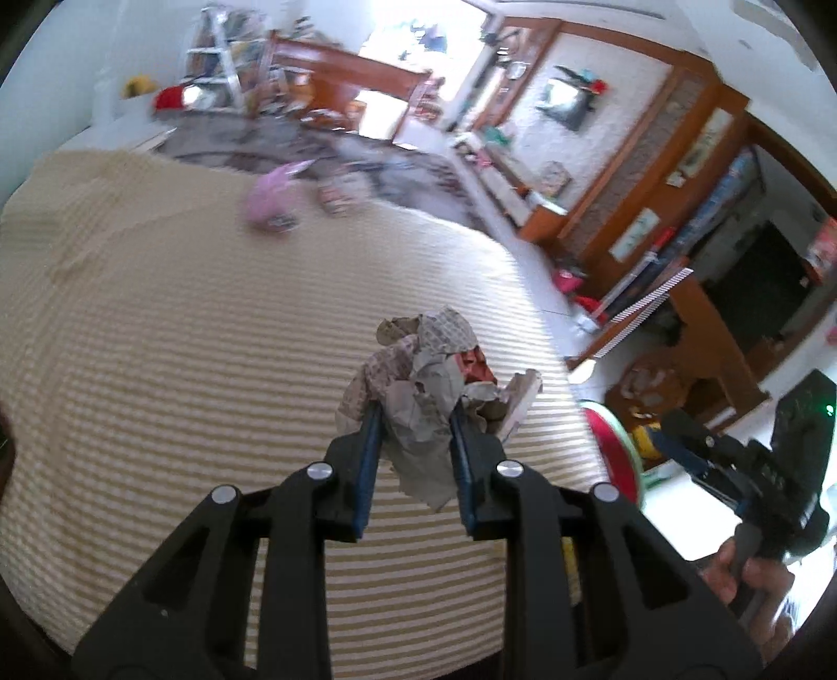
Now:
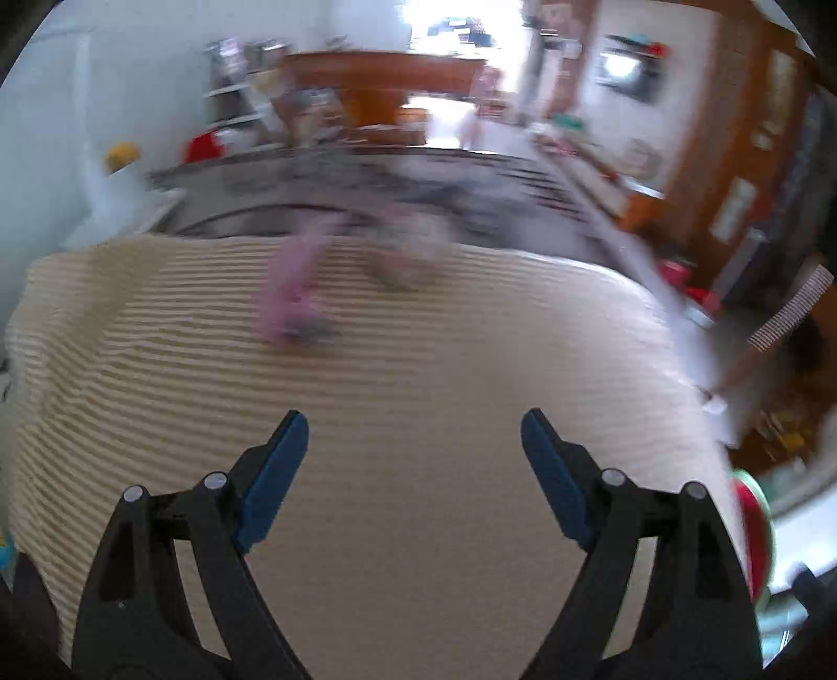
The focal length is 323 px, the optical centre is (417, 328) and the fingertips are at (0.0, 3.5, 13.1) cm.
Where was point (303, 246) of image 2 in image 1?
[273, 181]
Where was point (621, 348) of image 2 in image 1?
[482, 276]
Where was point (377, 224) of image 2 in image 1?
[320, 178]
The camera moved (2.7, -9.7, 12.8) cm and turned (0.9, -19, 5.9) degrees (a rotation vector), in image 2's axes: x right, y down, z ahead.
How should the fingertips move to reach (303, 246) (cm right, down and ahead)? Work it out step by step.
Same point in image 1: (273, 181)
Lens distortion: too large to triangulate
Estimated depth ≈ 23.3 cm
Right of the camera ≈ -8.8 cm
Down from the camera ≈ -6.3 cm
Offset = (right, down, depth) - fingertips = (-8.8, -6.3, 23.3) - (0.0, 3.5, 13.1) = (-8.8, -9.8, 10.2) cm
Is that point where the fingertips would close? no
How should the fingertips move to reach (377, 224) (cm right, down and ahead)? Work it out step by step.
Same point in image 1: (320, 178)
Lens distortion: too large to triangulate
Estimated depth ≈ 33.7 cm
Right of the camera ≈ -4.3 cm
Down from the camera ≈ -11.4 cm
Offset = (right, down, depth) - fingertips = (-4.3, -11.4, 33.7) - (0.0, 3.5, 13.1) = (-4.3, -14.9, 20.6) cm
Is that point where the fingertips would close? no
